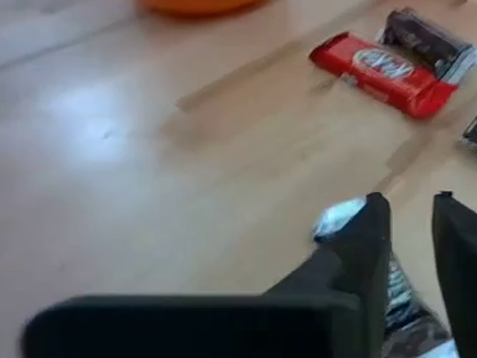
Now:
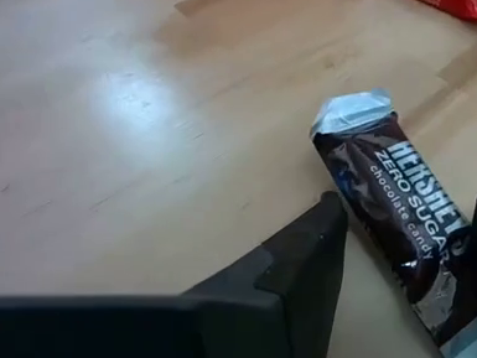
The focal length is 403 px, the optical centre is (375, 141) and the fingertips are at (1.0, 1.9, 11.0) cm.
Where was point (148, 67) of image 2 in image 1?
[159, 161]
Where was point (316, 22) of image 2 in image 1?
[292, 117]
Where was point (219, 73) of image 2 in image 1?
[218, 165]
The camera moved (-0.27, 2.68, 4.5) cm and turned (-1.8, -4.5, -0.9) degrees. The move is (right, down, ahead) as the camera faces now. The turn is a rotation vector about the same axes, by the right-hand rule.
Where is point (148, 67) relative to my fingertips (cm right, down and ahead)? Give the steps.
Match in image 1: (159, 161)
Lens distortion: small
With the camera's turn undone = (159, 161) rotated by (1.8, 4.5, 0.9) degrees = (198, 145)
Disparity in y = 145 − 67 = 78 px
Pixels from centre = 145 − 141 = 4 px
Depth = (focal length × move down − pixels from centre × move ahead) / disparity = (403 × 2.68 − 4 × 4.5) / 78 = (1080.04 − 18) / 78 = 1062.04 / 78 = 13.6 cm
Right of the camera = (x − centre x) × depth / focal length = (148 − 375) × 13.6 / 403 = -7.7 cm
Down from the camera = (y − centre y) × depth / focal length = (67 − 141) × 13.6 / 403 = -2.5 cm
From the fingertips = (right, down, depth) − fingertips = (-7.7, -2.5, 13.6) − (1.0, 1.9, 11.0) = (-8.7, -4.4, 2.6) cm
Would the fingertips close on that exact spot? no
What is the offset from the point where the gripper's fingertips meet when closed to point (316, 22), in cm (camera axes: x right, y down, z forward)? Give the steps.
Match in image 1: (292, 117)
Lens distortion: small
With the camera's turn undone = (292, 117) rotated by (1.8, 4.5, 0.9) degrees = (325, 104)
Disparity in y = 104 − 22 = 82 px
Pixels from centre = 104 − 141 = -37 px
Depth = (focal length × move down − pixels from centre × move ahead) / disparity = (403 × 2.68 − (-37) × 4.5) / 82 = (1080.04 − (-166.5)) / 82 = 1246.54 / 82 = 15.2 cm
Right of the camera = (x − centre x) × depth / focal length = (316 − 375) × 15.2 / 403 = -2.2 cm
Down from the camera = (y − centre y) × depth / focal length = (22 − 141) × 15.2 / 403 = -4.5 cm
From the fingertips = (right, down, depth) − fingertips = (-2.2, -4.5, 15.2) − (1.0, 1.9, 11.0) = (-3.2, -6.4, 4.2) cm
Would the fingertips close on that exact spot? no
